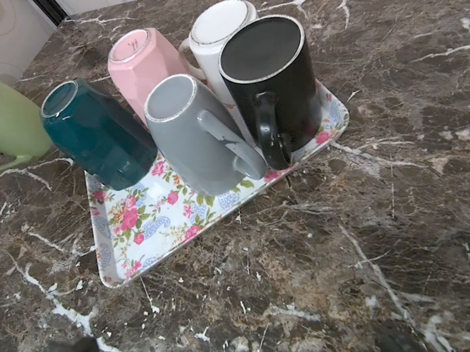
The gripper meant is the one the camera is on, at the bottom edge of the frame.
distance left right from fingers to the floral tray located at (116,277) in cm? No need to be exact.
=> 13 centimeters to the left to line up with the floral tray.
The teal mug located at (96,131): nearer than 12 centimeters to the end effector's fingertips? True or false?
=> false
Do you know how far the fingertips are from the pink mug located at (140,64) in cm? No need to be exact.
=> About 28 centimeters straight-line.
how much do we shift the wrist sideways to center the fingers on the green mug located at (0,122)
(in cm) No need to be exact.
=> Probably 29 centimeters to the left.
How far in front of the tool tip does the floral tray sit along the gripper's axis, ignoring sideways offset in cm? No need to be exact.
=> About 18 centimeters along the axis.
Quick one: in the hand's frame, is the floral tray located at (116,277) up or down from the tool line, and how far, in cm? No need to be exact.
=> The up/down offset of the floral tray located at (116,277) from the tool axis, in the end effector's frame, is 15 centimeters down.
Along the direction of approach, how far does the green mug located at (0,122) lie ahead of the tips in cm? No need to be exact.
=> 31 centimeters from the fingertips.
